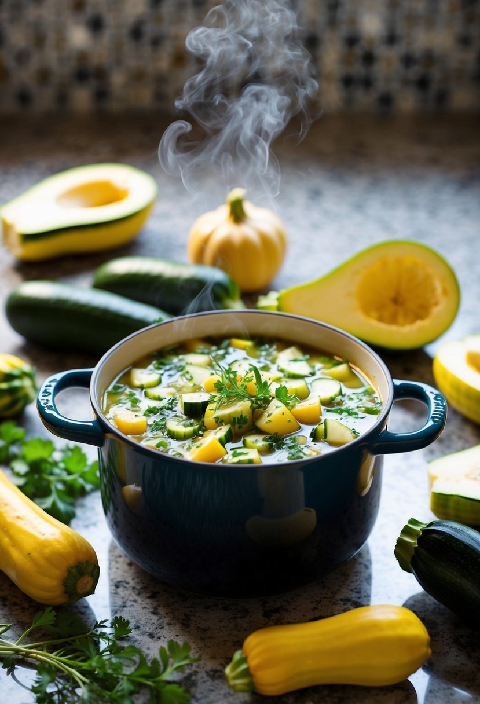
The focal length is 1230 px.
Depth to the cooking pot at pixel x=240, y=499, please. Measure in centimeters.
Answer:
82.5 centimetres
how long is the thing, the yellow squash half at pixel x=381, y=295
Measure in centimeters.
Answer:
19.1 centimetres
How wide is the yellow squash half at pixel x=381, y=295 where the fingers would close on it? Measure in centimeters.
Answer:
9.7 centimetres
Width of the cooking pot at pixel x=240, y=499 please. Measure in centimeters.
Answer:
26.6 centimetres
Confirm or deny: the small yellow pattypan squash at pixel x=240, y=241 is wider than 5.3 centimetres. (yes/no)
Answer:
yes
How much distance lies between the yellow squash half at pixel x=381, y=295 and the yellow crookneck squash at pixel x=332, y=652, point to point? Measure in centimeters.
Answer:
46.7 centimetres
